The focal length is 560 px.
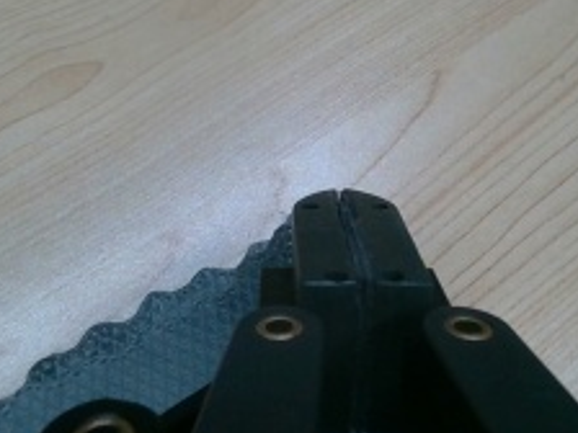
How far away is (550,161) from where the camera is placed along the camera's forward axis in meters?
0.17

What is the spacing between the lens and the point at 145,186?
0.479 feet

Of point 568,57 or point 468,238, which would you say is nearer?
point 468,238

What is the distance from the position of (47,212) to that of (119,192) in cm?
1.8

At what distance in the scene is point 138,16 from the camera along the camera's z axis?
17.0 centimetres

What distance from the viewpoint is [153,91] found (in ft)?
0.52

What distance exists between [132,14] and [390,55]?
8.1 cm

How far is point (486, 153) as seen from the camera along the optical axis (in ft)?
0.55

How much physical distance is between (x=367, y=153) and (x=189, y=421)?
108mm

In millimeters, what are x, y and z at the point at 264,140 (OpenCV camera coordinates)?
(-7, -21, 157)

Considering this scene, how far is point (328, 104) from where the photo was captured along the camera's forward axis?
166 millimetres

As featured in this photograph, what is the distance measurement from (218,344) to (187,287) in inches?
0.73

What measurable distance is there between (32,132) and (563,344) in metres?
0.15

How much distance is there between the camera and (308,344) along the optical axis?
0.232 ft

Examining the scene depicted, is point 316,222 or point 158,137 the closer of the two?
point 316,222

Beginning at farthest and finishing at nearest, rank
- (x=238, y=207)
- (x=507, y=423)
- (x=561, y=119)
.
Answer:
(x=561, y=119), (x=238, y=207), (x=507, y=423)

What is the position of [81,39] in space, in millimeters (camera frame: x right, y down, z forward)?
(-61, -52, 163)

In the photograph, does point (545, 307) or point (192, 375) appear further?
point (545, 307)

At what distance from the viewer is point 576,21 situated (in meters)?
0.20

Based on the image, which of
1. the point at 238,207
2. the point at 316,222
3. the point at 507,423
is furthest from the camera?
the point at 238,207

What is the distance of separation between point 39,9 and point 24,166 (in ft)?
0.18

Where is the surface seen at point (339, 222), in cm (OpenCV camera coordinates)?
(0.9, 0.1, 10.4)

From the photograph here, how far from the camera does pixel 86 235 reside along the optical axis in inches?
5.44
